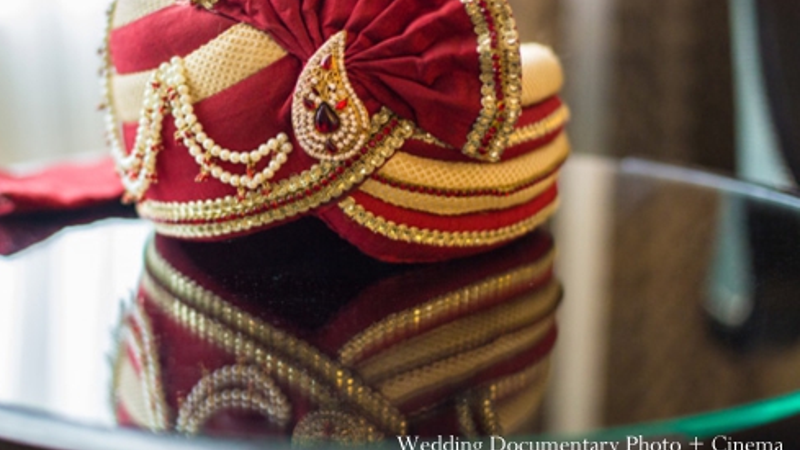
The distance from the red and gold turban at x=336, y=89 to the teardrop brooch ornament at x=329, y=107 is 1.0 cm.
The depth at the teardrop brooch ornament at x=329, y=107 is 73.6 cm.
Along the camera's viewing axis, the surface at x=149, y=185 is 82.7 cm out.
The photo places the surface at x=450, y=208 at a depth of 79.2 cm.
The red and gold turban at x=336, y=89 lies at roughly 73.7 cm from the camera.
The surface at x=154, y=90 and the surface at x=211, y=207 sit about 7.6 cm from each other.
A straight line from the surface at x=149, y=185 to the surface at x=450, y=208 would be 18.0 cm long.
